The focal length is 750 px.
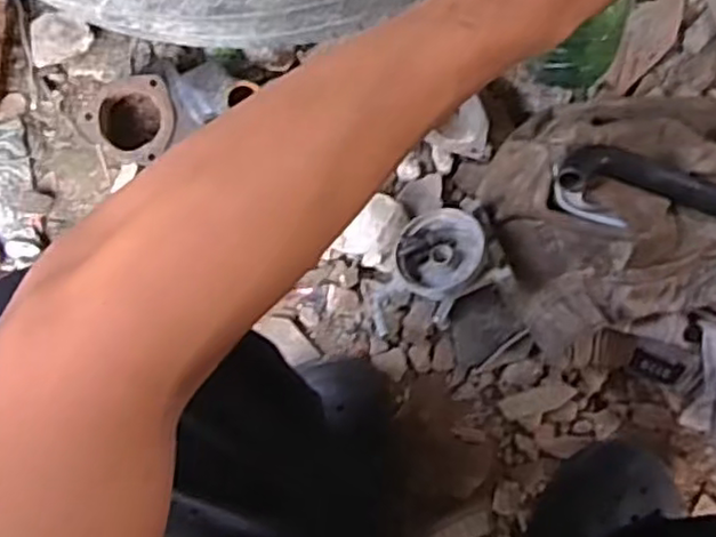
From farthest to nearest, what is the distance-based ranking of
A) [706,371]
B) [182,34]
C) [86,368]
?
[706,371], [182,34], [86,368]

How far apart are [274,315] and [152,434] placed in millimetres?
463

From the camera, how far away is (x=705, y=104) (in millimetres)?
669

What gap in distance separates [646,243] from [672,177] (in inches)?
2.48

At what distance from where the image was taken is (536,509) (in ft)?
2.36

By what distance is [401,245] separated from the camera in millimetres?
665

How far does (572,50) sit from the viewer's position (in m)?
0.51

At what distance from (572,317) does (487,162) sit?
16.1cm

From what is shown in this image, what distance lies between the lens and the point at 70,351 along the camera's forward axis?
205 mm

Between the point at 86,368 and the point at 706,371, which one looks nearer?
the point at 86,368

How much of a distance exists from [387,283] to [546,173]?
0.540 feet

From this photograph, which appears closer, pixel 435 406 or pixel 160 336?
pixel 160 336

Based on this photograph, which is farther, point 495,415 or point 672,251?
point 495,415

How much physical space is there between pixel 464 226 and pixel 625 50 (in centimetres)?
23.4

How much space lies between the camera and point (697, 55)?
729mm

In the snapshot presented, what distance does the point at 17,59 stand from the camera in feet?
2.08

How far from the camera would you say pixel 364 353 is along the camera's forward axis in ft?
2.28

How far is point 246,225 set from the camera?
0.23 metres

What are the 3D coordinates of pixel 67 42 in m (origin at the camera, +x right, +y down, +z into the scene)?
(-0.247, -0.192, 0.629)

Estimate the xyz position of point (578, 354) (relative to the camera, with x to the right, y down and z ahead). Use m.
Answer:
(0.203, 0.080, 0.708)

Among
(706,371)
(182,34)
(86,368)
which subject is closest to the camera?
(86,368)

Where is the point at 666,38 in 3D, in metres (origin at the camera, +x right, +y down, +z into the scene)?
(0.287, -0.214, 0.722)

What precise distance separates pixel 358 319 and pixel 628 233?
0.24 m
